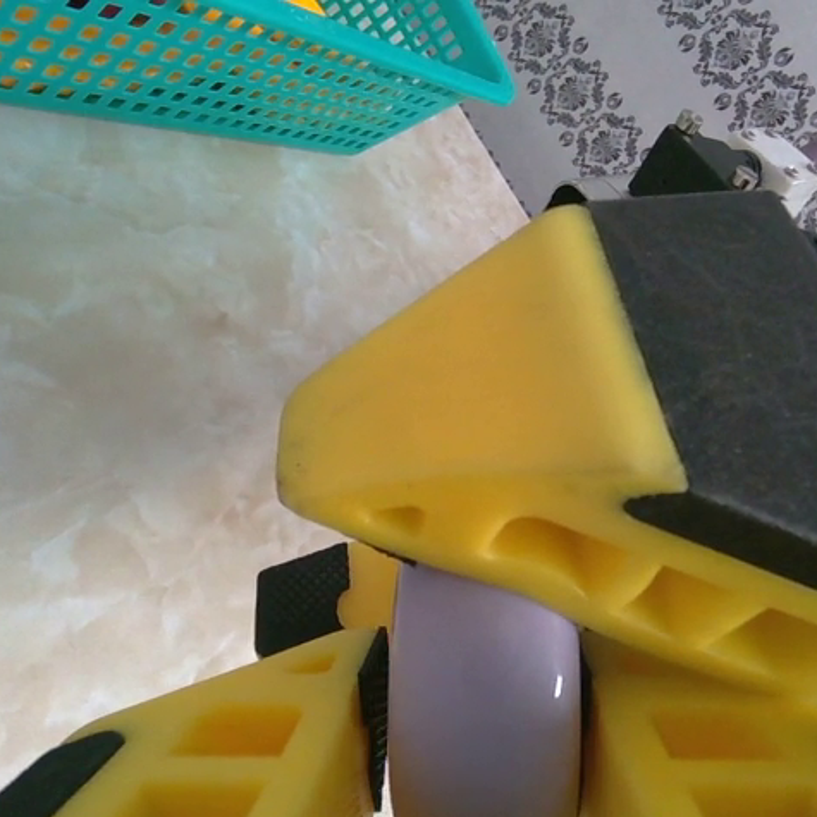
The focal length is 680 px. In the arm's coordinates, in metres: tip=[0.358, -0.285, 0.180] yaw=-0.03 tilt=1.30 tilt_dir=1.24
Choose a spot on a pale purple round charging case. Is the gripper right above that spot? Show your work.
Pale purple round charging case: at (484, 706)
Spot straight below the gripper: (477, 665)
Gap right in the picture ~ -0.018 m
Gap up in the picture ~ -0.014 m
Picture right, in the arm's axes = (cos(yaw), sin(yaw)) = (cos(-0.03), sin(-0.03)) = (1.000, -0.030)
Picture up, in the arm's axes = (-sin(yaw), cos(yaw)) = (0.030, 1.000)
Move = gap right * picture right + gap up * picture up = -0.018 * (1.000, -0.030) + (-0.014) * (0.030, 1.000) = (-0.018, -0.013) m
Target = tip + move = (0.358, -0.285) + (-0.018, -0.013) = (0.340, -0.298) m
Length of the move = sqrt((-0.018)**2 + (-0.013)**2) = 0.022 m
Lined up (within 0.02 m)? 0.022 >= 0.02, so no
